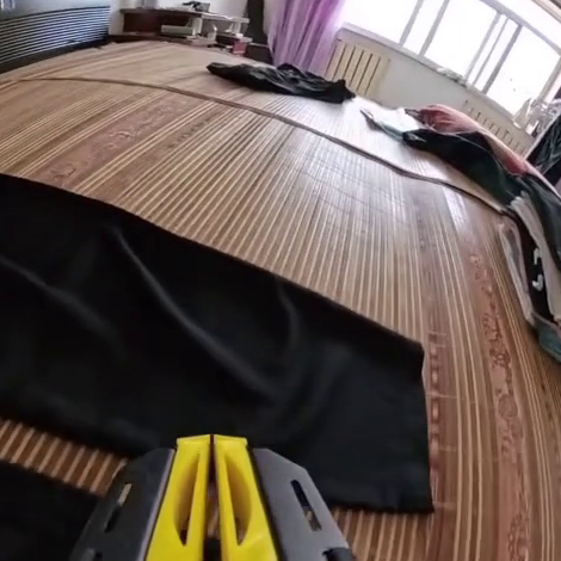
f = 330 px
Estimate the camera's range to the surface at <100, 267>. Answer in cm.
About 28.6 centimetres from the camera.
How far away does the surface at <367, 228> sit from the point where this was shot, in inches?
Roughly 19.2 inches.
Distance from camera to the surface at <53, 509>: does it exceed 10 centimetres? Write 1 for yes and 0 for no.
1
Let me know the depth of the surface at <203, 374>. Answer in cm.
24.2 centimetres or so.
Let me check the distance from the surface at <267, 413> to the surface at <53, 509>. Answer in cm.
Around 16.5 centimetres, point to point.
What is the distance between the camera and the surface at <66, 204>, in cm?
Maybe 34.3 centimetres.
